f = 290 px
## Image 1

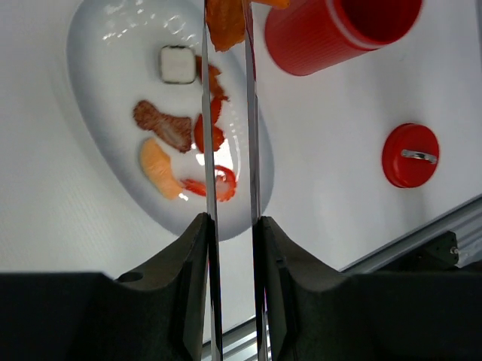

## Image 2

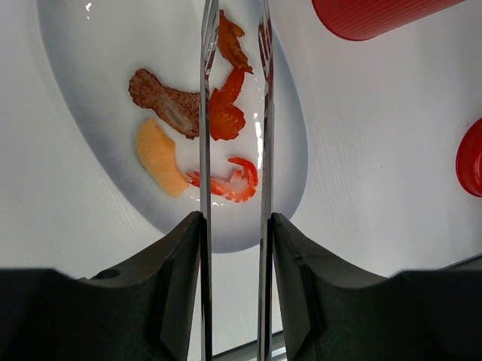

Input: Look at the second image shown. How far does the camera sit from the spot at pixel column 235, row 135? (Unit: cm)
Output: Somewhere near 29.0 centimeters.
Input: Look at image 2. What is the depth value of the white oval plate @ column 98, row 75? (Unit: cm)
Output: About 26.4 centimeters.
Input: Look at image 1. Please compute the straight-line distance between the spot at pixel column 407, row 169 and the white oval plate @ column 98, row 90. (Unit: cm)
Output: Around 46.2 centimeters.
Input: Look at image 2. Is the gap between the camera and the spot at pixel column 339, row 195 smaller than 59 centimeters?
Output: yes
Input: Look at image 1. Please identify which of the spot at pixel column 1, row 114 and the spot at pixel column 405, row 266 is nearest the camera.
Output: The spot at pixel column 1, row 114, by the look of it.
